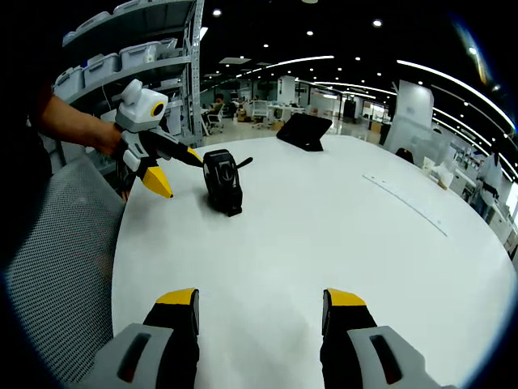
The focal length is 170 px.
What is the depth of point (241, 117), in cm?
422.4
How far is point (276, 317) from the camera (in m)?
0.138
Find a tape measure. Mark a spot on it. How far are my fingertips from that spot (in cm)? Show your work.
Where the fingertips would meet: at (265, 284), depth ≈ 12.5 cm
Tape measure: at (222, 181), depth ≈ 24.5 cm
Ahead = object depth − fingertip depth = 24.5 − 12.5 = 12.0 cm
Right of the fingertips ≈ -5.9 cm
Down from the fingertips ≈ -9.8 cm
Straight-line distance = √(ahead² + right² + down²) = √(12.0² + (-5.9)² + (-9.8)²) = 16.6 cm
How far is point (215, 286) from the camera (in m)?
0.163
